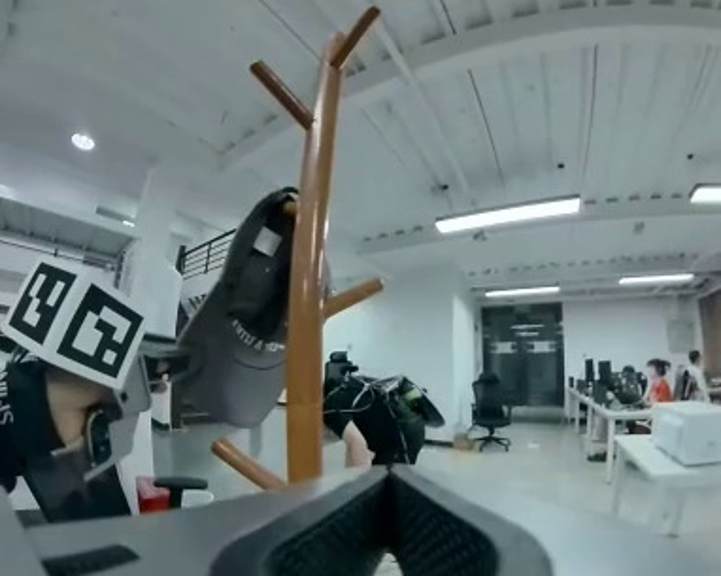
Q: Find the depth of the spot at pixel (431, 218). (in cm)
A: It's about 307.7 centimetres away.
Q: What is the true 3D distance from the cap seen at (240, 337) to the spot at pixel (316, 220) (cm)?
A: Just about 17.7 centimetres.
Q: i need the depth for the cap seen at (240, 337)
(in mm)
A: That's 339 millimetres.
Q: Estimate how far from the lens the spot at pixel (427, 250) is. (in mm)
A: It's roughly 3809 millimetres from the lens.
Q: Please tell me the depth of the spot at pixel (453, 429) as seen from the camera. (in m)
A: Close to 3.639 metres.
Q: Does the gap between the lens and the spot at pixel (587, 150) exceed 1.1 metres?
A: yes
